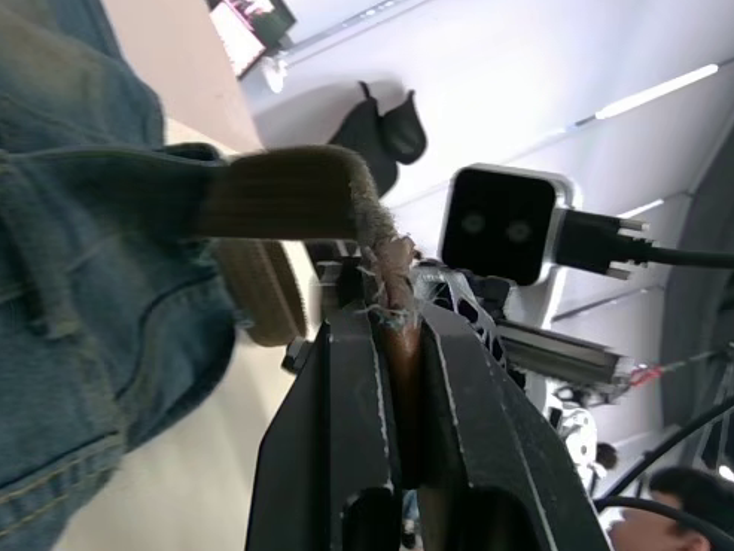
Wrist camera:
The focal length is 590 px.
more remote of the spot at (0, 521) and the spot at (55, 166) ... The spot at (55, 166).
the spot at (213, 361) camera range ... 11 inches.
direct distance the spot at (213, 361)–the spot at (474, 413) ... 9 inches.
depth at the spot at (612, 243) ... 8 inches.
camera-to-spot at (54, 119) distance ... 9 inches.
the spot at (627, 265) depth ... 9 inches.
